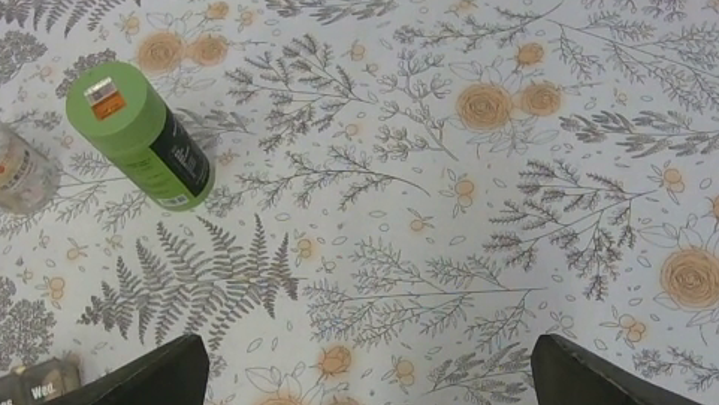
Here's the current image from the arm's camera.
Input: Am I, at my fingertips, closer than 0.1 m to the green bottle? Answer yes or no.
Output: no
